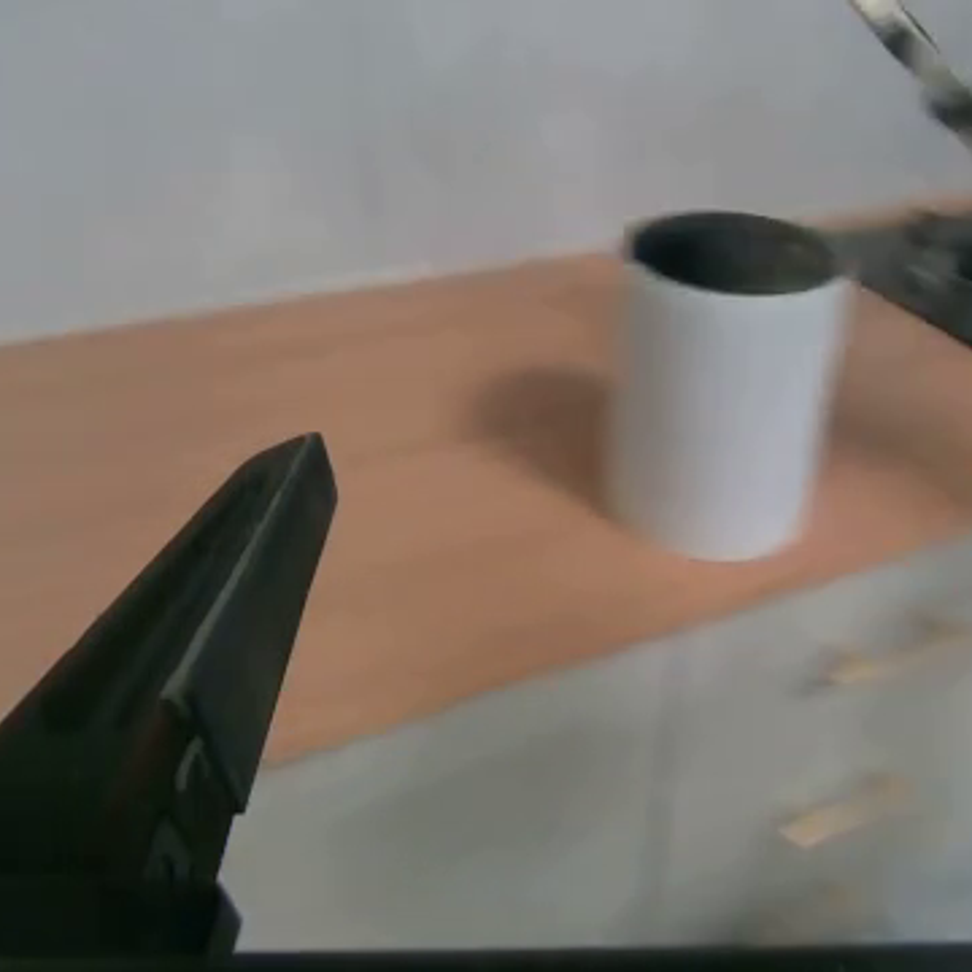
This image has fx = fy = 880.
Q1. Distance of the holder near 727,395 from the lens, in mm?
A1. 534 millimeters.

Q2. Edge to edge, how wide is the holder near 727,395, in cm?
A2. 13.5 centimeters.

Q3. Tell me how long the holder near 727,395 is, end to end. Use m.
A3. 0.235 meters.

